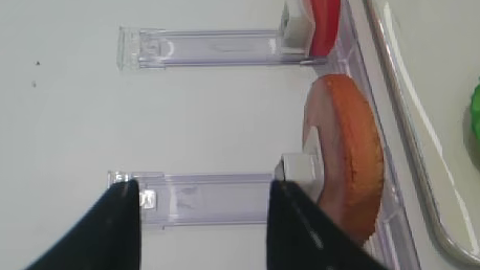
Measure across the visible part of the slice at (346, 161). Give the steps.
Physical span ≈ 8.7 cm
Edges: (325, 75), (366, 239)
Apparent span = √((366 − 325)² + (239 − 75)²) = 169 px
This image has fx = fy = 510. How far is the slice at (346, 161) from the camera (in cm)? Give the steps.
Depth = focal length × physical span ÷ apparent span = 510 × 8.7 ÷ 169 = 26.3 cm
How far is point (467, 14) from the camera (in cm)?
42.2
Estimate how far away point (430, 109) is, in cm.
37.1
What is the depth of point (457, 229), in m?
0.32
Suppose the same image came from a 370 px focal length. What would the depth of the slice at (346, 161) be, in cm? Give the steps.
Depth = focal length × physical span ÷ apparent span = 370 × 8.7 ÷ 169 = 19.0 cm
